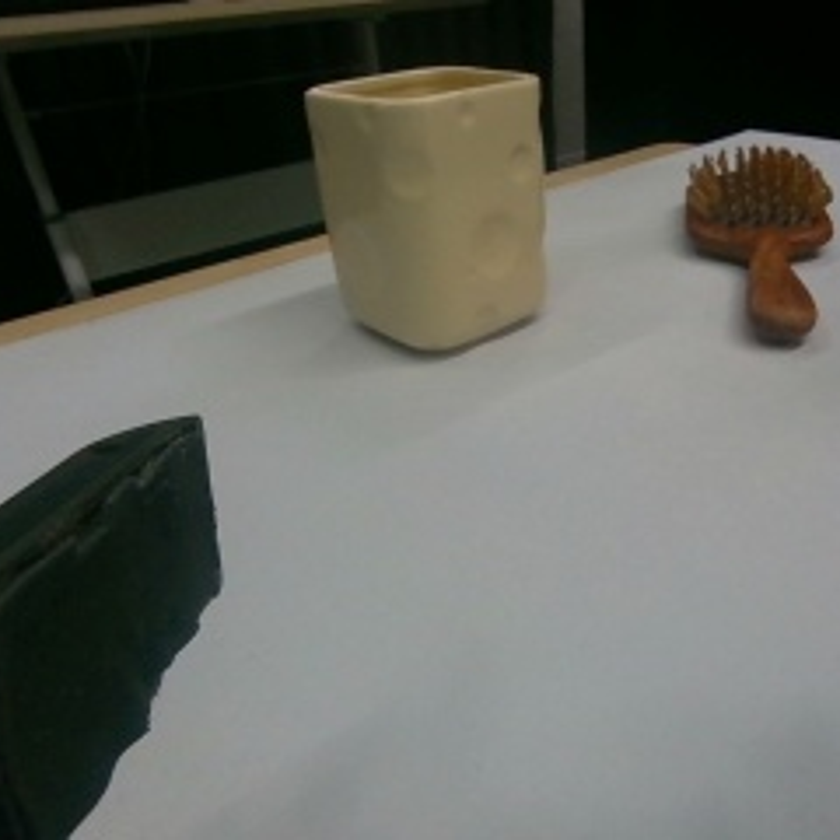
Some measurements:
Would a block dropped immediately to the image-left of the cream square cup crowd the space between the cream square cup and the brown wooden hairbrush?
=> No
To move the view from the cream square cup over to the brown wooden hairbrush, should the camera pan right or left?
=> Right
